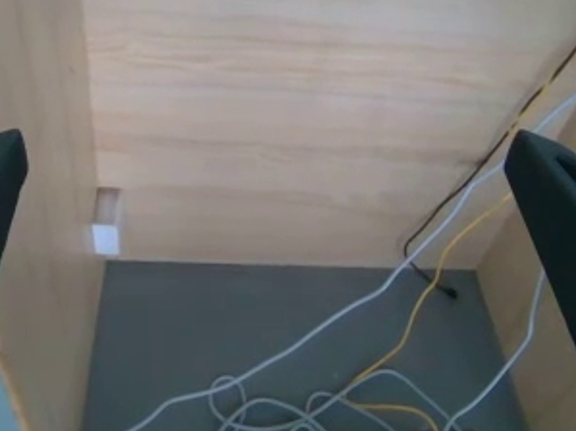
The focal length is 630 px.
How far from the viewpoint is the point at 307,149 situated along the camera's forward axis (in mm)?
1055

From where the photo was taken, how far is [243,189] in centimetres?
111.1

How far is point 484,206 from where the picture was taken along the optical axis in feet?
3.94

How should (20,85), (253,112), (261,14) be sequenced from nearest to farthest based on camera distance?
1. (20,85)
2. (261,14)
3. (253,112)

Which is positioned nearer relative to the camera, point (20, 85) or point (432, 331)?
point (20, 85)

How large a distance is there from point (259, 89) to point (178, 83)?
0.12 meters

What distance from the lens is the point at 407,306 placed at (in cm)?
125.9

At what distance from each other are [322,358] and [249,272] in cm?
21.0

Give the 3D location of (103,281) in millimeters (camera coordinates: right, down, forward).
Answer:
(-345, 125, 1166)

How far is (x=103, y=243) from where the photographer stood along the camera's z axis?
1050 millimetres

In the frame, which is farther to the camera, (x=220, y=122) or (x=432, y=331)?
(x=432, y=331)

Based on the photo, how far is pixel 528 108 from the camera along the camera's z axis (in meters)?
1.03

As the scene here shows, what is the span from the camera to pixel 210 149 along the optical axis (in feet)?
3.38

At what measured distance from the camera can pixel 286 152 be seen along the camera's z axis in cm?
105.7

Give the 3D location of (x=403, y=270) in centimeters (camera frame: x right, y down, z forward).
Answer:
(22.4, 10.8, 130.3)

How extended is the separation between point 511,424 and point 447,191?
417 millimetres

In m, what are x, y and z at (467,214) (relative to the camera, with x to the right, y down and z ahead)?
(0.325, -0.002, 1.216)

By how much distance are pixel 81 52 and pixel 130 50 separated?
0.07 m

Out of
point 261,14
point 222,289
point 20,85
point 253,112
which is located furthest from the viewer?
point 222,289

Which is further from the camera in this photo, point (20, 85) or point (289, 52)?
point (289, 52)

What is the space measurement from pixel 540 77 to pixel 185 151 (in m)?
0.56

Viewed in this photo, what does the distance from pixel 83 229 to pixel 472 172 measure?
2.171ft

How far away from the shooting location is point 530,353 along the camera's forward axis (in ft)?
3.83
